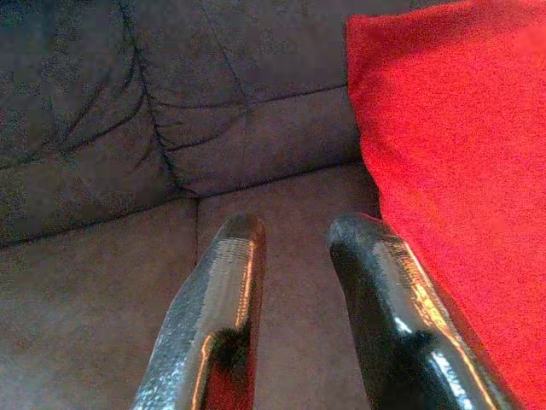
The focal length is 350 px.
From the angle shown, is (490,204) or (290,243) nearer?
(490,204)

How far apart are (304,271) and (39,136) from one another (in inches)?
15.64

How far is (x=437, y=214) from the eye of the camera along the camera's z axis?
0.312 m

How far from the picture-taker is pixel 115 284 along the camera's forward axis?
429mm

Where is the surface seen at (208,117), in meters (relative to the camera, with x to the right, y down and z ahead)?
(-0.105, -0.126, 0.492)

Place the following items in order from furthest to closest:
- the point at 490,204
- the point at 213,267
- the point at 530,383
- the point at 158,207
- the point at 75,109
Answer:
the point at 158,207 → the point at 75,109 → the point at 490,204 → the point at 530,383 → the point at 213,267

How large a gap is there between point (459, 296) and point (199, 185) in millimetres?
391

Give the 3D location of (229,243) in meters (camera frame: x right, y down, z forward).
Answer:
(-0.011, 0.008, 0.074)

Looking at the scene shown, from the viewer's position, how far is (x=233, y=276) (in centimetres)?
6.6

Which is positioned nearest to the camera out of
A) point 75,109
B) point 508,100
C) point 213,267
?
point 213,267

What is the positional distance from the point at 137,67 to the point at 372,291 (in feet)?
1.592

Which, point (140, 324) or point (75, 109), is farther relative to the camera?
point (75, 109)

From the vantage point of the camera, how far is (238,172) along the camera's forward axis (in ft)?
1.716

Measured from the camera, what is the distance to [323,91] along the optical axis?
48.7cm

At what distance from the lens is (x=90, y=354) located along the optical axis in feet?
1.195

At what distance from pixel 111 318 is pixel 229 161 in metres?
0.260

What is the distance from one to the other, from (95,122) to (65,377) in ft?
1.035

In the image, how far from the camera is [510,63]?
0.390 meters

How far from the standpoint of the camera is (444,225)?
11.89 inches

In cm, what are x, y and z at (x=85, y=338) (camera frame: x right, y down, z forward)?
(-22.0, 14.9, 37.8)

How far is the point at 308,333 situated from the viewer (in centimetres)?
34.7

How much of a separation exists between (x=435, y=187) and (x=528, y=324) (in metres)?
0.140

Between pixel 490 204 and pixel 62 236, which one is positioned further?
pixel 62 236
